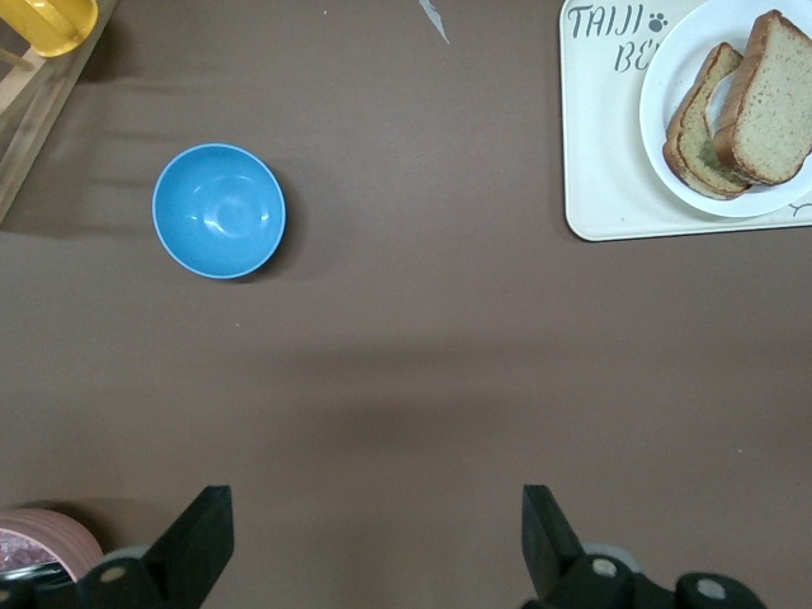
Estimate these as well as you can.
(1) What does the blue bowl measure across? A rough figure will do.
Solution: 13 cm
